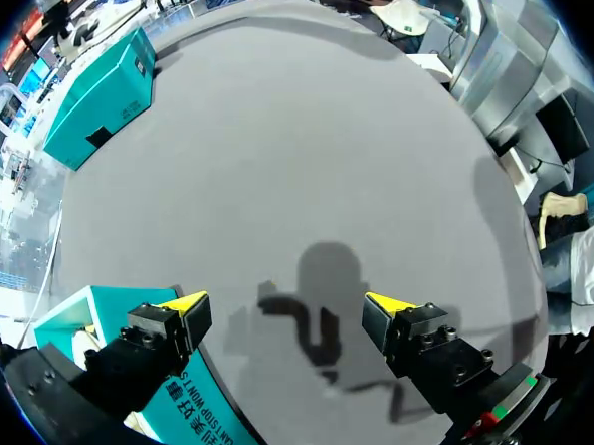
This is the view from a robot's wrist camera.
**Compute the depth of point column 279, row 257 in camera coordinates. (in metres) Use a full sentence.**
The range from the camera to point column 279, row 257 is 0.248 metres.

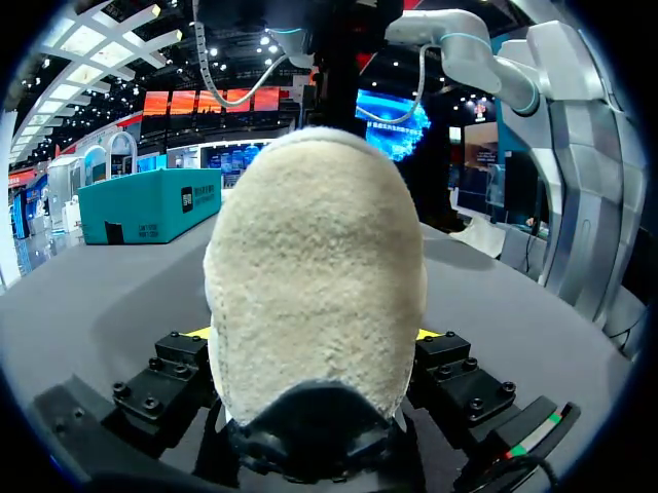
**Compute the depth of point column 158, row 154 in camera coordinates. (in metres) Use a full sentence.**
The range from the camera to point column 158, row 154 is 4.016 metres.

